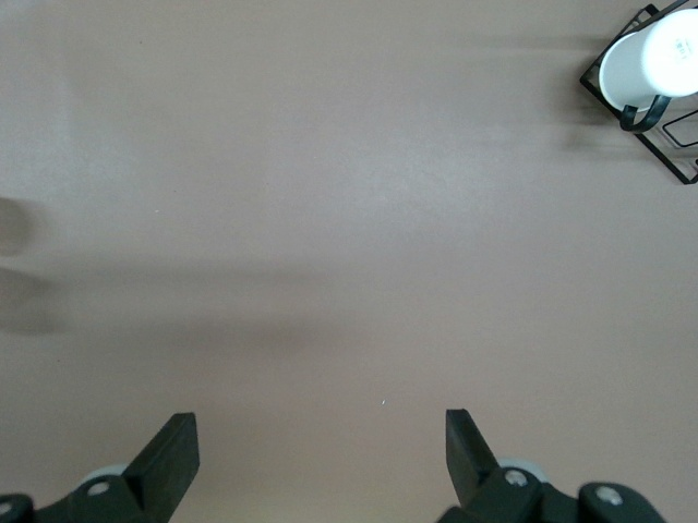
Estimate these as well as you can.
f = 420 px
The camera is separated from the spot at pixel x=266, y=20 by 23 inches.
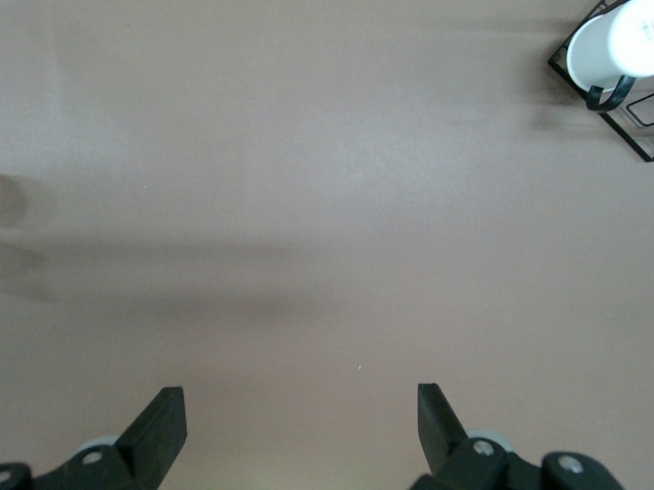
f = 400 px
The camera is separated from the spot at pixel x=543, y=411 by 26 inches.
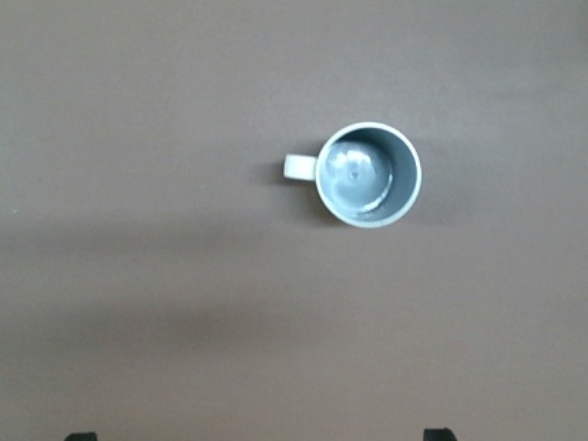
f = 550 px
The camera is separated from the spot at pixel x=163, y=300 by 21 inches.
